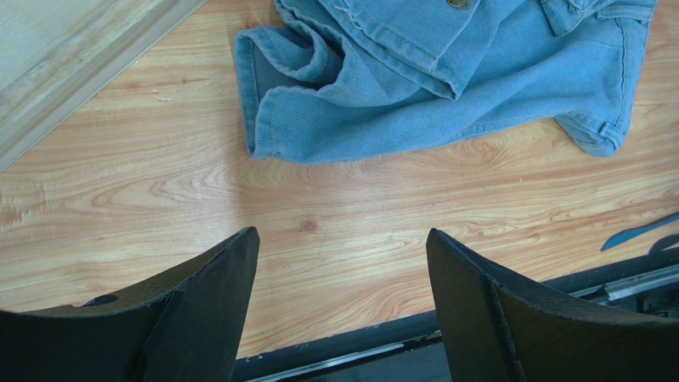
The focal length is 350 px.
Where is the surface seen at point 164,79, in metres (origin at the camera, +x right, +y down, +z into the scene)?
(-0.142, -0.091, 0.271)

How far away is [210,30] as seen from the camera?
27.3 centimetres

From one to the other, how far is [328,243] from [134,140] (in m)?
0.18

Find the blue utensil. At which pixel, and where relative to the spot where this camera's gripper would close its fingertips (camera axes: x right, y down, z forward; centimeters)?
(637,233), offset (37.1, 3.0, 28.0)

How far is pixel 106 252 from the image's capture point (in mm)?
280

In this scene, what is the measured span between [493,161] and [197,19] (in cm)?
30.5

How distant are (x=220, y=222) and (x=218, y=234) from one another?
0.01 m

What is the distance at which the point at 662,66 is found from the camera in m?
0.40

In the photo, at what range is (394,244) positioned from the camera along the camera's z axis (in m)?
0.35

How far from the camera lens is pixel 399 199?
0.34 meters

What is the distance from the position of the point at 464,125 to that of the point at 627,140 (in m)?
0.25

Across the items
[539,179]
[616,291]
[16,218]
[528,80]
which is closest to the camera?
[16,218]

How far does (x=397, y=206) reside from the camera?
0.34 meters

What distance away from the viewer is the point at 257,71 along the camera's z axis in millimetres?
286

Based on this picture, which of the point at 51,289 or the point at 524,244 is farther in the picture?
the point at 524,244

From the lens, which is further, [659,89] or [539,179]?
[659,89]

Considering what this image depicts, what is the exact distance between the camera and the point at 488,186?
1.191 ft

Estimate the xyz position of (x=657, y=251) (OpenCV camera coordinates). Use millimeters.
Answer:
(409, 75, 445)
